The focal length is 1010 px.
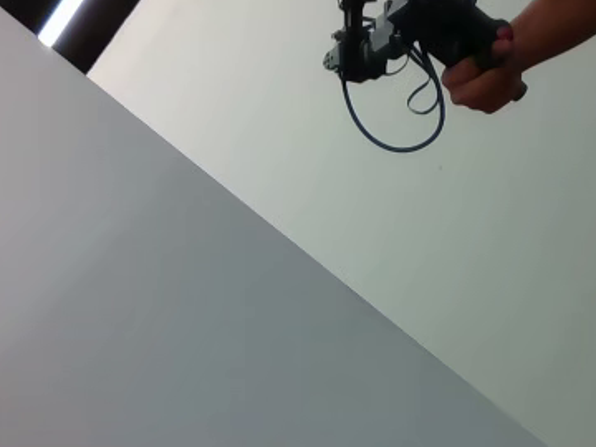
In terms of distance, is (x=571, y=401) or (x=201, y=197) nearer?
(x=201, y=197)

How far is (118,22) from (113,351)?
2.06m

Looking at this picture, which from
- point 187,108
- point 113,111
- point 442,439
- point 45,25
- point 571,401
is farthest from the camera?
point 45,25

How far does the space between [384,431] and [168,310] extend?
21.7 cm

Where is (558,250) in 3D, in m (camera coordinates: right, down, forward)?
(0.535, 0.056, 2.060)

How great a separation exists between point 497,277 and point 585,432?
358 mm

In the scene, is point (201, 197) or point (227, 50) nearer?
point (201, 197)

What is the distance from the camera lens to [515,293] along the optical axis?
2.06 metres

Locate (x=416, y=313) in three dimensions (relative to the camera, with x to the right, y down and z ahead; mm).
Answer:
(248, 189, 2100)

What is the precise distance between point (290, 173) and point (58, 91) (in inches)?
50.88

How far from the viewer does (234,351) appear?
33.85 inches

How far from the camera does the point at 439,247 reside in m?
2.12

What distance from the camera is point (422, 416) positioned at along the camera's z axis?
2.678ft

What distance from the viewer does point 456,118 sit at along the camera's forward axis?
7.144 ft

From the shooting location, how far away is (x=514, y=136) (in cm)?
213.8

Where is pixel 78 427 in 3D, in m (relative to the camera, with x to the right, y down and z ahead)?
(-0.190, 0.177, 0.871)

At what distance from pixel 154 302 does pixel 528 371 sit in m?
1.30

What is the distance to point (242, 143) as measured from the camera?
227.7 cm

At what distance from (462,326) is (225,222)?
4.144 ft

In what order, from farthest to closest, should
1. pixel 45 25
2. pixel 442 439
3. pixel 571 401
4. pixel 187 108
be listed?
pixel 45 25, pixel 187 108, pixel 571 401, pixel 442 439

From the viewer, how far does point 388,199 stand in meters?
2.17

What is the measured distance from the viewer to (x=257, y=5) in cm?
234.7

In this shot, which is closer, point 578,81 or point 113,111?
point 113,111
